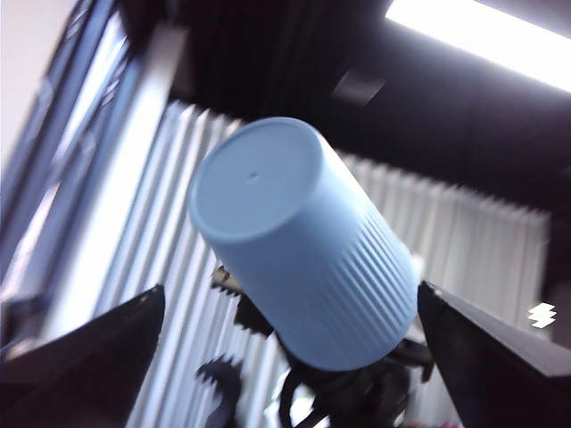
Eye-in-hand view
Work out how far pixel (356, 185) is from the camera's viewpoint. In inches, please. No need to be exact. 6 in
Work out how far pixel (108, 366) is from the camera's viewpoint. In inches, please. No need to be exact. 4 in
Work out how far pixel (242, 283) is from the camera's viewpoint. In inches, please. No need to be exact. 6 in
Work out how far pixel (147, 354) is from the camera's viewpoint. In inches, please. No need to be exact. 5 in
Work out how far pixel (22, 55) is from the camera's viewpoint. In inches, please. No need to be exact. 45 in
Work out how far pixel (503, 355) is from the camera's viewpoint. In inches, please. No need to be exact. 4 in
